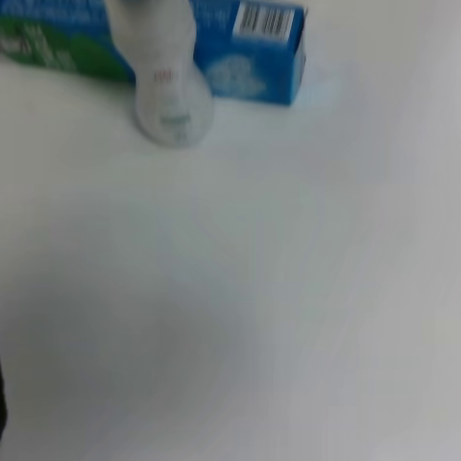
Gripper aimed at the bottle at (171, 91), within 2cm? -> No
The distance from the gripper fingertips to the box at (254, 38) is what, in cm? -> Roughly 29.5cm
how far ahead along the gripper direction is the bottle at (171, 91)
In cm, please. -> Roughly 26.2cm
